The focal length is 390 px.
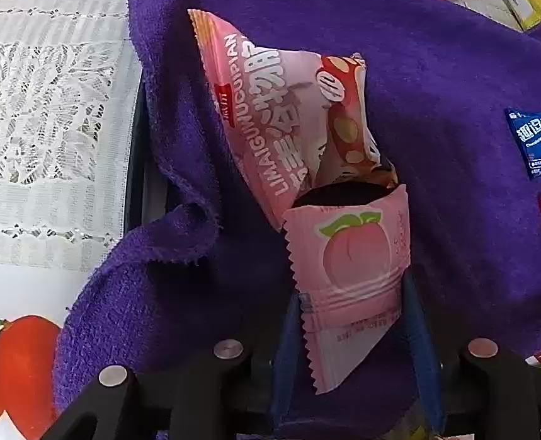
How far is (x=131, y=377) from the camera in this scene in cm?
7.5

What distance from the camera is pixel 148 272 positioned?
107 millimetres

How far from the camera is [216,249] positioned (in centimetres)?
14.6

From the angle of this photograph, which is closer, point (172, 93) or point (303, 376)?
point (303, 376)

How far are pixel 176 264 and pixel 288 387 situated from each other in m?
0.056

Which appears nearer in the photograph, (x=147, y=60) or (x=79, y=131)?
(x=147, y=60)

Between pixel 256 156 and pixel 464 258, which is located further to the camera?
pixel 464 258

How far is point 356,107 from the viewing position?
119 mm

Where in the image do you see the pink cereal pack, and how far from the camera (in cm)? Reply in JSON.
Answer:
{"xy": [273, 105], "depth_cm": 11.5}

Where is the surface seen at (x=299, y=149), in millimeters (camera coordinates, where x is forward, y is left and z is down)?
(120, -9, -22)

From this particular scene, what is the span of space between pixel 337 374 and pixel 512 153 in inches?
7.38

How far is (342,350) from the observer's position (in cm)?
10.5

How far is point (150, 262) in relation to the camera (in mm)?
108

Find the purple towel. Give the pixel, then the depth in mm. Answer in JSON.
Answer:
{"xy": [454, 92], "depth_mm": 212}

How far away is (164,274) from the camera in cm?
11.3

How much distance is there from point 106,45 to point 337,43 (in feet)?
0.409

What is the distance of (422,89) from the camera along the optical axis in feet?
0.670

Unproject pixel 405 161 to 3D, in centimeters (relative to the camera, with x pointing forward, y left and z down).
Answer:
(17.8, -6.5, -2.8)
